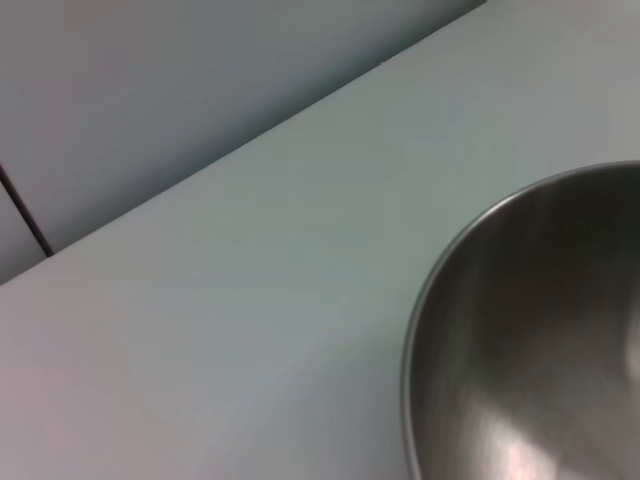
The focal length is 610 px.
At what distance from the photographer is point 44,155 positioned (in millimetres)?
311

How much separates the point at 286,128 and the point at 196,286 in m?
0.128

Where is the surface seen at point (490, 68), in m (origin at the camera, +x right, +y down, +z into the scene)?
(0.122, -0.120, 0.423)

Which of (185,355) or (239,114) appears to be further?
(239,114)

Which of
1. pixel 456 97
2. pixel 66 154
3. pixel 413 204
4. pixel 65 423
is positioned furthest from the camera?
pixel 456 97

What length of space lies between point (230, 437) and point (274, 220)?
126 millimetres

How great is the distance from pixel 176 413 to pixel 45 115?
0.513ft

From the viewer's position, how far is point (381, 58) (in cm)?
44.8

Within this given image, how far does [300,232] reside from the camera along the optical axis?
342mm

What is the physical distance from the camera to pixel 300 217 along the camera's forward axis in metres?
0.349

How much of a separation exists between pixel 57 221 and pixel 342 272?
161 mm

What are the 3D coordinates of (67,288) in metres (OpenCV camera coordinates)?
(-0.130, 0.024, 0.325)

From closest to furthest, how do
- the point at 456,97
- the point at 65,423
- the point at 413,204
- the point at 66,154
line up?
1. the point at 65,423
2. the point at 66,154
3. the point at 413,204
4. the point at 456,97

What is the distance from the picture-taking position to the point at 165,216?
35.2cm

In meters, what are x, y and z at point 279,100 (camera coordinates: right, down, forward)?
(-0.022, -0.094, 0.401)

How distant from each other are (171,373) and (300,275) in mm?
82

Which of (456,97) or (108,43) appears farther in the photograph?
(456,97)

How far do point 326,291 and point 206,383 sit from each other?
76 mm

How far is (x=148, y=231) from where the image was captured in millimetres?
346

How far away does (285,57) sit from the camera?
0.382 m

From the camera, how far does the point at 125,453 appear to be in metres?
0.270

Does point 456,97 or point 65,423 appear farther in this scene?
point 456,97

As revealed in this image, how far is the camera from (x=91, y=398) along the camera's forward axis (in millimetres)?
286
